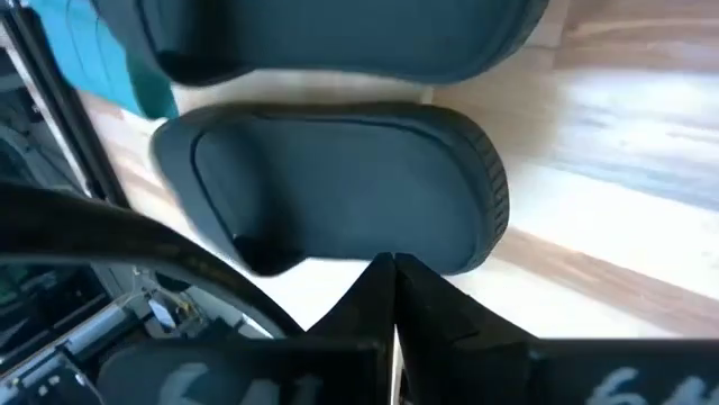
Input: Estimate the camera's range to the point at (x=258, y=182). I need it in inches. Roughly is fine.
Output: 8 inches
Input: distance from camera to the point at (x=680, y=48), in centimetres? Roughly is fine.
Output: 14 centimetres
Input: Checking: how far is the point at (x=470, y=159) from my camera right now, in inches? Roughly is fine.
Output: 6 inches
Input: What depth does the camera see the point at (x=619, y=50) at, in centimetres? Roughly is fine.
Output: 15 centimetres
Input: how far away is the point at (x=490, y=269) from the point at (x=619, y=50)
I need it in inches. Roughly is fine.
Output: 6 inches
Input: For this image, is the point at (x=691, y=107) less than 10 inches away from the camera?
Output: Yes
